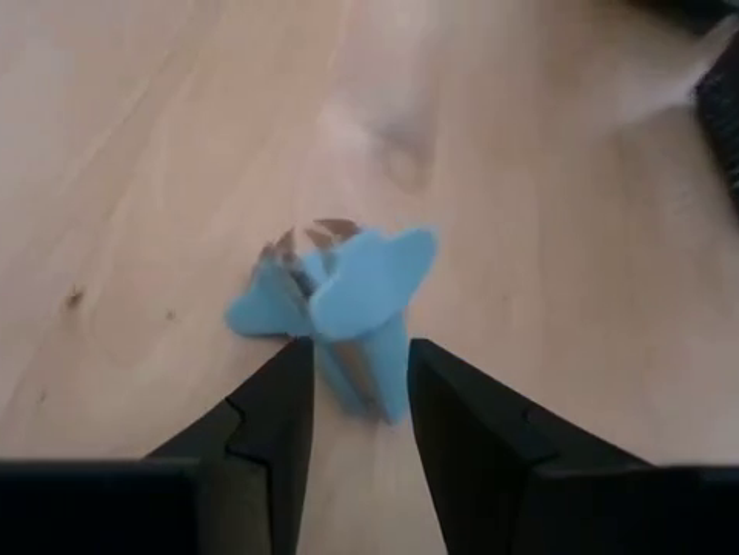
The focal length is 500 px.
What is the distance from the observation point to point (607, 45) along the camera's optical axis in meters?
0.274

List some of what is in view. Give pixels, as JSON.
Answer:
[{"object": "light-blue plastic staple remover", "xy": [345, 301]}]

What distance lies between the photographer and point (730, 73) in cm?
25.4

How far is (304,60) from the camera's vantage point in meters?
0.185

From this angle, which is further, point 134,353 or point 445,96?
point 445,96

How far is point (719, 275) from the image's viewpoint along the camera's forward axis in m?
0.228

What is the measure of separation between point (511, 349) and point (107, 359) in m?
0.122

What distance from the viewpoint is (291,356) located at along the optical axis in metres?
0.092

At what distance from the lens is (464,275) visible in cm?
17.3

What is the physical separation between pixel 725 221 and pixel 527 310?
0.136 m

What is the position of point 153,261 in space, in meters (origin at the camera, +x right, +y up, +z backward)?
(-0.059, 0.004, -0.132)

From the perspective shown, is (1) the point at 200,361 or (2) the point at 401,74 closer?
(1) the point at 200,361

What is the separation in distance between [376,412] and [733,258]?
0.629ft

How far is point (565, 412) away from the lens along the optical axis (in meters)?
0.166

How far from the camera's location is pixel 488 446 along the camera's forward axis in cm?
7.0

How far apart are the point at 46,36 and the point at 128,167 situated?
5.4cm

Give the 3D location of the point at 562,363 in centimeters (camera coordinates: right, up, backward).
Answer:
(6.4, -2.9, -17.4)

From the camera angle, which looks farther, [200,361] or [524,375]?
[524,375]
